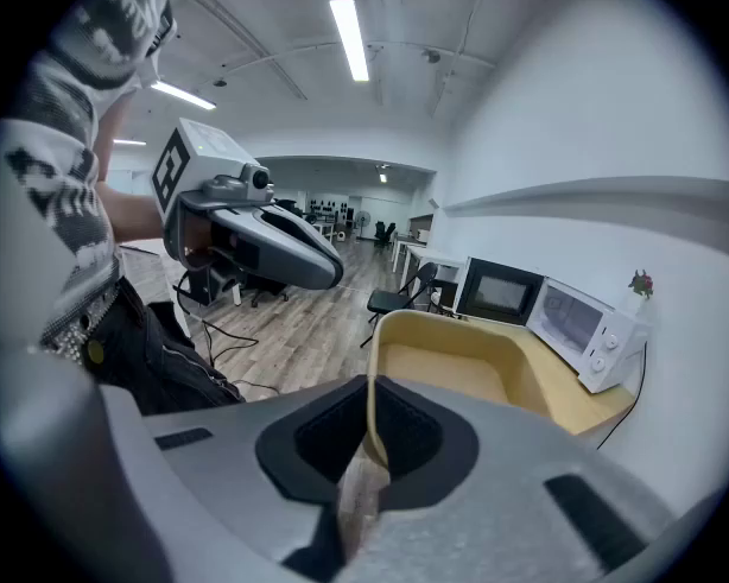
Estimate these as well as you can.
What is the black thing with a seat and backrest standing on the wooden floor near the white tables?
It is a black chair.
Work out how far the container at (464, 363) is from the camera's viewpoint.
0.16 m
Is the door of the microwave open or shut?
The microwave's door is open.
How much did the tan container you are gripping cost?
I can't tell what the tan container cost from this photo.
